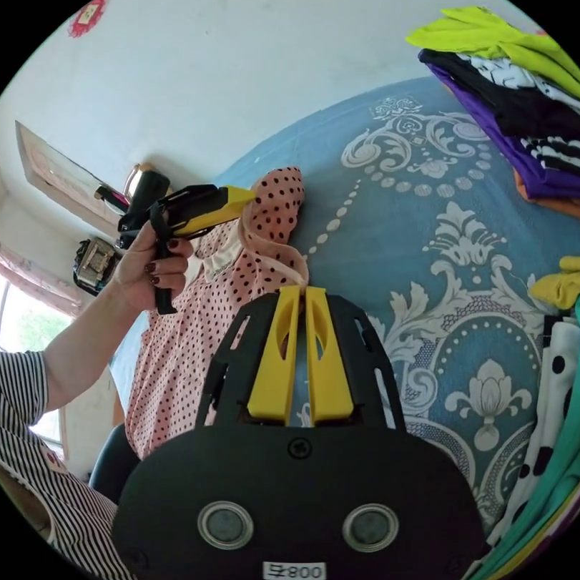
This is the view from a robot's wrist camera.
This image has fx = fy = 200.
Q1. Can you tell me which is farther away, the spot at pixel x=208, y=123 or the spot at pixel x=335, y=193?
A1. The spot at pixel x=208, y=123

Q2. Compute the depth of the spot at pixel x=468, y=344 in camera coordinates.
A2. 11.9 cm

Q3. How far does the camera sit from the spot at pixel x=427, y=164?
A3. 20.8 cm

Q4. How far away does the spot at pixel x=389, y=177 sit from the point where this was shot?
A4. 24.1 cm

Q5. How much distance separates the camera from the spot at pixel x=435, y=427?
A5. 10.9 cm

